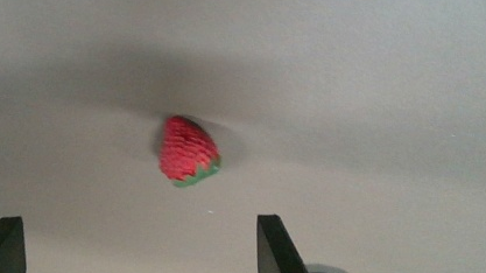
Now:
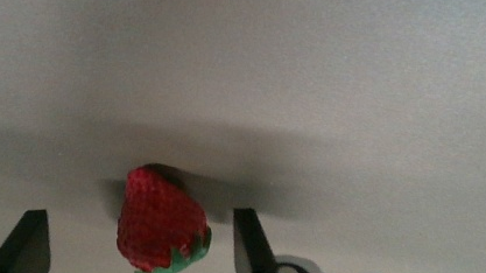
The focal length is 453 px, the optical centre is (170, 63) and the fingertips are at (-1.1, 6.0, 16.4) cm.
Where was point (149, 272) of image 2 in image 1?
[180, 179]
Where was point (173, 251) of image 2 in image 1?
[196, 161]
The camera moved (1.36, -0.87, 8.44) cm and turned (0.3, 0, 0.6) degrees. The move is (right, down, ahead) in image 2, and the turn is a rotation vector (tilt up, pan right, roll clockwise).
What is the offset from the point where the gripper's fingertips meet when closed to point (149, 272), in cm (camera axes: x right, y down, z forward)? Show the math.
Same point in image 1: (180, 179)
Lens distortion: small
With the camera's turn undone = (180, 179) rotated by (-0.3, 0, -0.6) degrees = (181, 181)
Parallax in y = 181 - 272 = -91 px
Pixels from centre = 181 - 63 = 118 px
Depth = (focal length · move down - pixels from centre · move ahead) / parallax = (453 · (-0.87) - 118 · 8.44) / (-91) = (-394.11 - 995.92) / (-91) = -1390.03 / (-91) = 15.3 cm
Right of the camera = (x - centre x) · depth / focal length = (149 - 170) · 15.3 / 453 = -0.7 cm
Down from the camera = (y - centre y) · depth / focal length = (272 - 63) · 15.3 / 453 = 7.1 cm
From the fingertips = (right, down, depth) - fingertips = (-0.7, 7.1, 15.3) - (-1.1, 6.0, 16.4) = (0.4, 1.1, -1.1) cm
Between the fingers? maybe
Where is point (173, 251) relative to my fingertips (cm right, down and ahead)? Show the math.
Same point in image 1: (196, 161)
Lens distortion: small
With the camera's turn undone = (196, 161) rotated by (-0.3, 0, -0.6) degrees = (197, 163)
Parallax in y = 163 - 251 = -88 px
Pixels from centre = 163 - 63 = 100 px
Depth = (focal length · move down - pixels from centre · move ahead) / parallax = (453 · (-0.87) - 100 · 8.44) / (-88) = (-394.11 - 844) / (-88) = -1238.11 / (-88) = 14.1 cm
Right of the camera = (x - centre x) · depth / focal length = (173 - 170) · 14.1 / 453 = 0.1 cm
Down from the camera = (y - centre y) · depth / focal length = (251 - 63) · 14.1 / 453 = 5.9 cm
From the fingertips = (right, down, depth) - fingertips = (0.1, 5.9, 14.1) - (-1.1, 6.0, 16.4) = (1.2, -0.1, -2.3) cm
Between the fingers? yes
